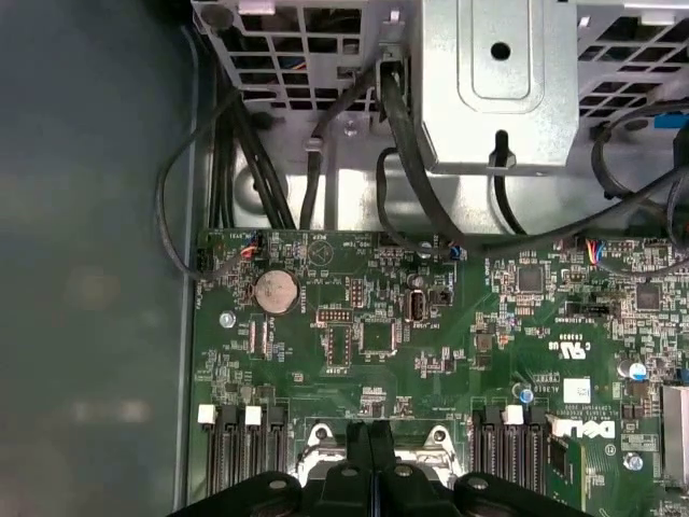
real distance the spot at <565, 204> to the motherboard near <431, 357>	0.109 meters
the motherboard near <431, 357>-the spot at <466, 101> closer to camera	The spot at <466, 101>
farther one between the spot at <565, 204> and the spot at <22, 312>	The spot at <565, 204>
